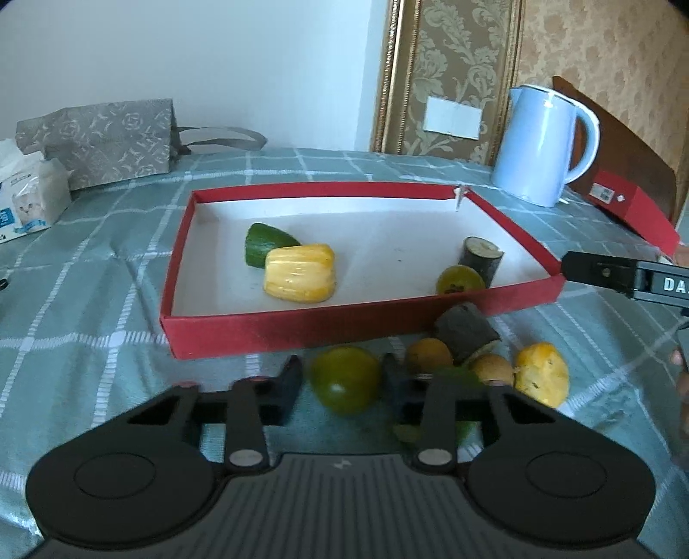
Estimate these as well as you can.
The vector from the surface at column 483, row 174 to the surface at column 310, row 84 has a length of 45.5 centimetres.
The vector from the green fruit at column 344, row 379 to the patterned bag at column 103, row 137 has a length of 49.1 centimetres.
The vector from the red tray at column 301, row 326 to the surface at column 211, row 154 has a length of 48.8 centimetres.
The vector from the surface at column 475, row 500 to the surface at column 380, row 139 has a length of 75.5 centimetres.
